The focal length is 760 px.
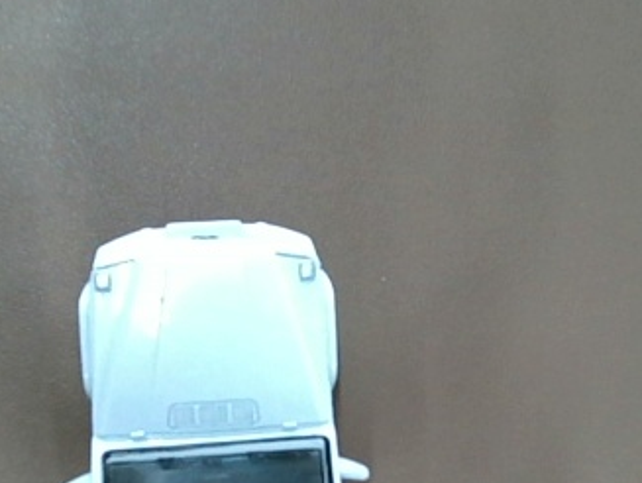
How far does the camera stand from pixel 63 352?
165 millimetres

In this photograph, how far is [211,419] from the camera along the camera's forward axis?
0.451 ft

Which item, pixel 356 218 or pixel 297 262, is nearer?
pixel 297 262

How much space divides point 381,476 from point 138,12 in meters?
0.12

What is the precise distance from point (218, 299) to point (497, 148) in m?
0.08

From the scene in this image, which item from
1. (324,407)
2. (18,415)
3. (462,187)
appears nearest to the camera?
(324,407)

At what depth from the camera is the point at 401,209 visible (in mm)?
181

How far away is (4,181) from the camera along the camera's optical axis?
0.17 m

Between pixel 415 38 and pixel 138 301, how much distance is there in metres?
0.09

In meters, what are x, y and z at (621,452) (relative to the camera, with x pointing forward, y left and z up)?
(0.187, -0.074, -0.052)

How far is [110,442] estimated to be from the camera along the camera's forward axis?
13.4 cm

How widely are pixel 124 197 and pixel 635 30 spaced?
127 mm

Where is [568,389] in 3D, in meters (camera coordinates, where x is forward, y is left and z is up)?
(0.185, -0.060, -0.036)

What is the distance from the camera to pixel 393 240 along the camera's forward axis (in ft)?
0.59

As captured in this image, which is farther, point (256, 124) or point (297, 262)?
point (256, 124)

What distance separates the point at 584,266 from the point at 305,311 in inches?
3.04

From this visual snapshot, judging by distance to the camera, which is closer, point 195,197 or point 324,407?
point 324,407

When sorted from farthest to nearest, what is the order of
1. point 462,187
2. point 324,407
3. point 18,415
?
point 462,187
point 18,415
point 324,407

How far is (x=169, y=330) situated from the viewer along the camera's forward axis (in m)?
0.14

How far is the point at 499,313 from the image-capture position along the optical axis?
183 millimetres

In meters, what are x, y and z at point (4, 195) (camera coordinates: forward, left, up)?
(0.166, 0.069, 0.010)

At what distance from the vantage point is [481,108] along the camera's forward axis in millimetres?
185

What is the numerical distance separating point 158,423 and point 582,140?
0.395 feet
